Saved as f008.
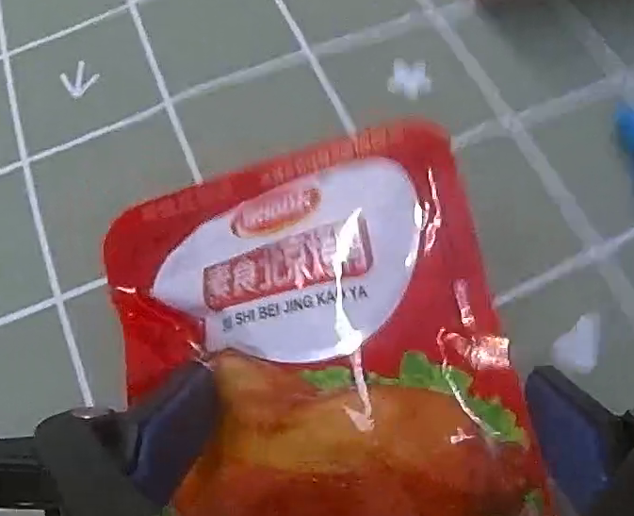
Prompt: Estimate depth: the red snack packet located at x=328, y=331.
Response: About 14.2 cm.

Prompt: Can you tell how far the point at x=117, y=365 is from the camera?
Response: Close to 17.6 cm.

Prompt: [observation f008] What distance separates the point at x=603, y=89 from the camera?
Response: Roughly 21.4 cm from the viewpoint.

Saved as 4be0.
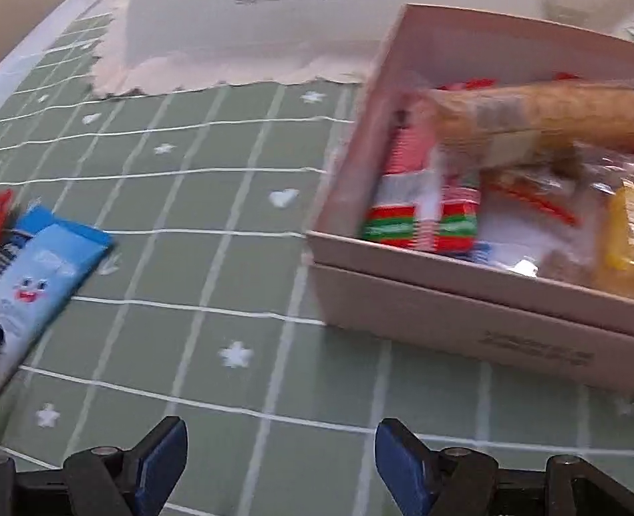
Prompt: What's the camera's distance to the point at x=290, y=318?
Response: It's about 24.0 cm away.

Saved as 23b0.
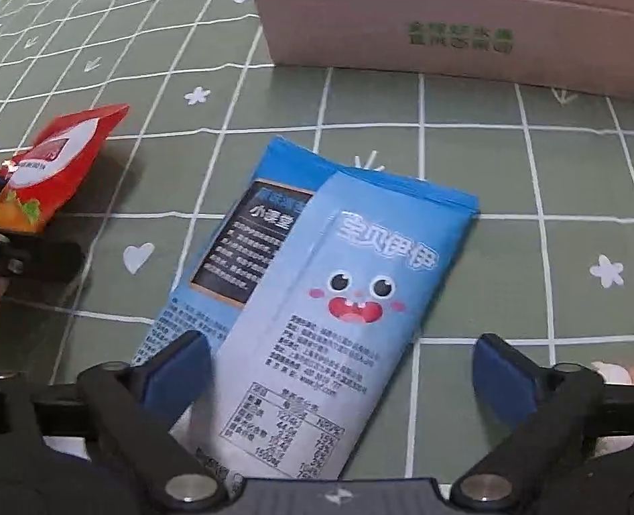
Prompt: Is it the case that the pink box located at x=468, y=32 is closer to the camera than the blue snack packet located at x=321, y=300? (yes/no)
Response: No

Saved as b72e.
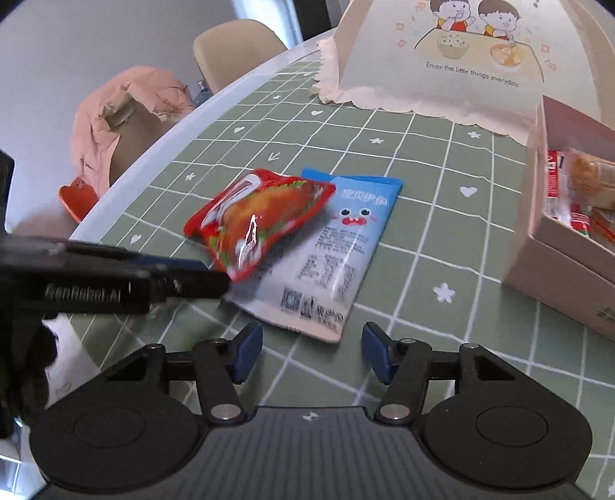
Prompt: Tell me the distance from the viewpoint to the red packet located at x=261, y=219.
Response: Depth: 18.6 cm.

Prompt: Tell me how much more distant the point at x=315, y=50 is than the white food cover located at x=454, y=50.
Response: The point at x=315, y=50 sits 29.4 cm further back.

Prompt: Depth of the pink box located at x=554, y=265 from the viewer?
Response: The depth is 11.9 cm.

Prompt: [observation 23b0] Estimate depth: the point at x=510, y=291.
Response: It's roughly 16.7 cm from the lens.

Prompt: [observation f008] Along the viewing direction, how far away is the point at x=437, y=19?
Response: The depth is 22.6 cm.

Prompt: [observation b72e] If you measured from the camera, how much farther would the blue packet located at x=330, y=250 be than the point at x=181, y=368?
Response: That's about 10.2 cm.

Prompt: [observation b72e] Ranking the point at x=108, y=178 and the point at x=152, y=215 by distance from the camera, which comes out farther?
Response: The point at x=108, y=178 is deeper.

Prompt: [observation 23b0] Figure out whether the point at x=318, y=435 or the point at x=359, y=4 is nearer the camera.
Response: It's the point at x=318, y=435.

